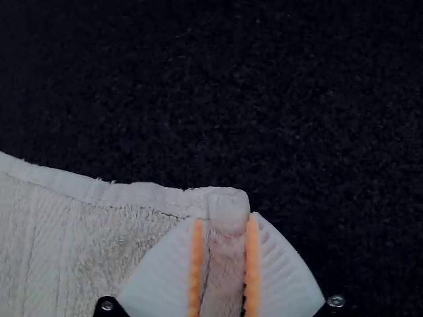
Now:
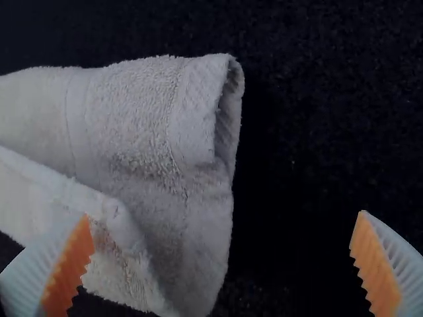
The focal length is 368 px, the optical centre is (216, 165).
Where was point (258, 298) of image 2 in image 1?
out of view
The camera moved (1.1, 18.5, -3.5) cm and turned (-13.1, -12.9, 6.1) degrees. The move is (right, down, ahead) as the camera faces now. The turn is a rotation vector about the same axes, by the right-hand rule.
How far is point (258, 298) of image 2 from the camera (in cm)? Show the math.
Match in image 1: out of view, so can't triangulate
Depth by eye ~ 14.2 cm
